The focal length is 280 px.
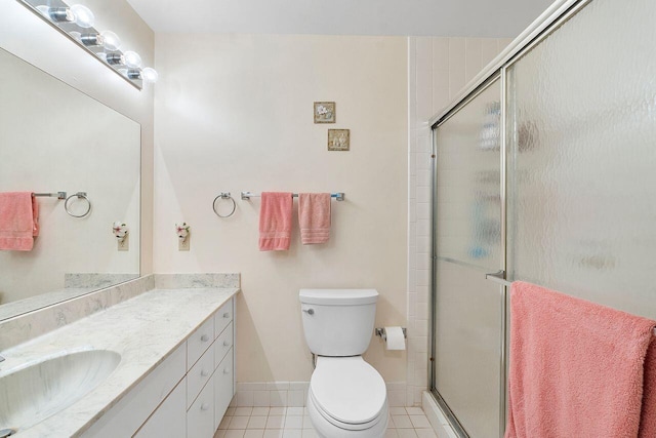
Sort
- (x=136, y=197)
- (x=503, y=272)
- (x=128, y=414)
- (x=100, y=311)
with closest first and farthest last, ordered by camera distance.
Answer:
1. (x=128, y=414)
2. (x=503, y=272)
3. (x=100, y=311)
4. (x=136, y=197)

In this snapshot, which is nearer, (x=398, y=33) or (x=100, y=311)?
(x=100, y=311)

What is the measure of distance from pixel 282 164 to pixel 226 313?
36.5 inches

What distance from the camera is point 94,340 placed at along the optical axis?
3.23 ft

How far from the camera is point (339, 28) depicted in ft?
5.53

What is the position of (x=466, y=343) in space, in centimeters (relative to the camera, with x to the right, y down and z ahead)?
(67, 59, 133)

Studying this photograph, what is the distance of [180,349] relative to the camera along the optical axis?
1.03m

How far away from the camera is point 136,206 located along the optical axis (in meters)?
1.60

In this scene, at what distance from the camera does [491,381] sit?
1.13m

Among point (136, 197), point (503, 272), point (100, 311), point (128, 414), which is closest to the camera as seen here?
point (128, 414)

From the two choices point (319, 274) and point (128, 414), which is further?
point (319, 274)

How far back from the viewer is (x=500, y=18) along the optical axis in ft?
5.25

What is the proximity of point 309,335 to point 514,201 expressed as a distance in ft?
4.03

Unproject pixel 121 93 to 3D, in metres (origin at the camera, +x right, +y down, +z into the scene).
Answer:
(-1.09, -0.66, 1.47)

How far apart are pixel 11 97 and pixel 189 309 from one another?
101cm

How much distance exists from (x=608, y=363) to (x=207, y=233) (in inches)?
69.8

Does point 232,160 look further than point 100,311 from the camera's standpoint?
Yes

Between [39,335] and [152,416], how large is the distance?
1.89 feet

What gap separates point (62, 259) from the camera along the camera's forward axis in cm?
114

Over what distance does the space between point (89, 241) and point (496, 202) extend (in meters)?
1.78

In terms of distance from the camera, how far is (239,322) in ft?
5.70

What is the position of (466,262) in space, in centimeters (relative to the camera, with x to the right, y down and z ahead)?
(66, 21, 133)

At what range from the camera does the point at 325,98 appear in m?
1.75
